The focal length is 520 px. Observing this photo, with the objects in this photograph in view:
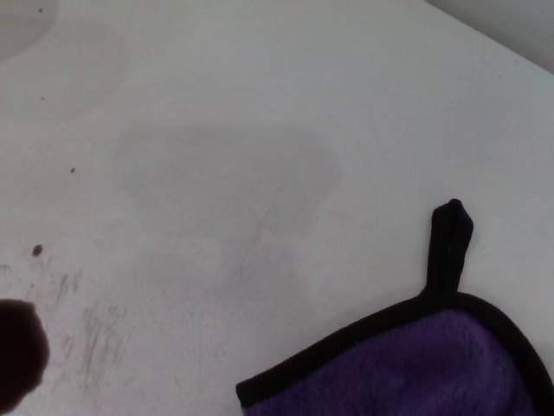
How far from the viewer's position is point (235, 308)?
233 mm

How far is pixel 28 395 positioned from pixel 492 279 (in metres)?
0.21

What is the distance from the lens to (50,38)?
30.7 cm

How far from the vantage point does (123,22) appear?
31.7 centimetres

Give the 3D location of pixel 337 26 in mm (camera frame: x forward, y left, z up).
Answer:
(329, -34, 114)

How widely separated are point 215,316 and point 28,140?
13.7 centimetres

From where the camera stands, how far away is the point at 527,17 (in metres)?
0.33

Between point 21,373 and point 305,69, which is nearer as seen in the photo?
point 21,373

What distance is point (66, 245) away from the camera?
0.24m

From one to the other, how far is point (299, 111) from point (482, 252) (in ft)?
0.40

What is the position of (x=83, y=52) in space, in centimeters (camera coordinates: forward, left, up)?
(30.4, 11.4, 9.0)

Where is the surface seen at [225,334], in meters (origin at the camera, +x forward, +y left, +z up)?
(0.227, 0.025, -0.054)

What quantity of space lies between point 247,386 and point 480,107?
8.10 inches

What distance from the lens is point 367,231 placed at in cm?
25.8

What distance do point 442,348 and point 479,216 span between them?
8.1 cm

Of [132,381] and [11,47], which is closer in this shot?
[132,381]

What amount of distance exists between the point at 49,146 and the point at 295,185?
127 mm

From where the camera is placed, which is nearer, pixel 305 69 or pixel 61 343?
pixel 61 343

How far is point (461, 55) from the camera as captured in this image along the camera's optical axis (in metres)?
0.33

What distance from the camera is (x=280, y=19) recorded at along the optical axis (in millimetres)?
328

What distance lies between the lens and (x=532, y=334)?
23.7 centimetres
